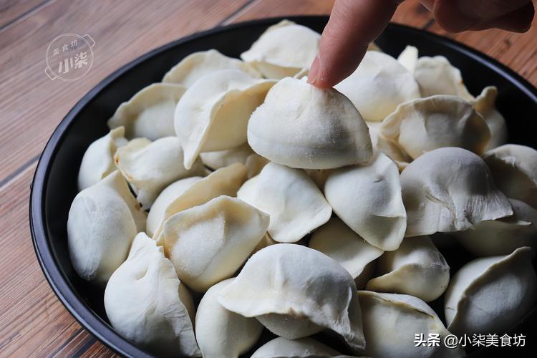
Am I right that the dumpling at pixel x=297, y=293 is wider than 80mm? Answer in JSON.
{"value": false}

